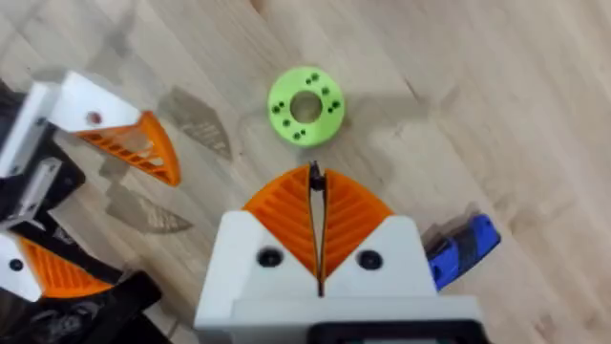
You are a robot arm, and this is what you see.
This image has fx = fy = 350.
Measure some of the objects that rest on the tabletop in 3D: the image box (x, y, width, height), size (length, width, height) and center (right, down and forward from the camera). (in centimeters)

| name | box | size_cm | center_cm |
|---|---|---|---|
| green ring | [267, 67, 79, 80] | [8.8, 8.5, 2.1] | [0.0, -7.6, 41.0] |

